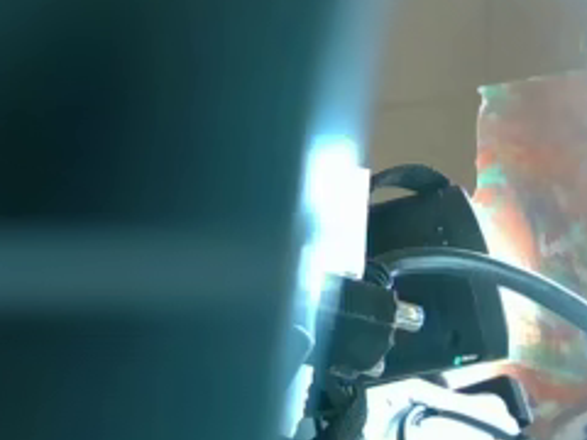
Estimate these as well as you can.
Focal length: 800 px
Relative to the camera, the surface at (522, 111) sits at a depth of 280 centimeters.
Relative to the camera, the surface at (487, 279) sits at a depth of 25 centimeters.
Relative to the camera, the surface at (453, 37) sits at a depth of 102 centimeters.
Relative to the camera, the surface at (551, 8) sits at a depth of 102 centimeters.
Relative to the camera, the surface at (512, 177) sits at a depth of 287 centimeters.
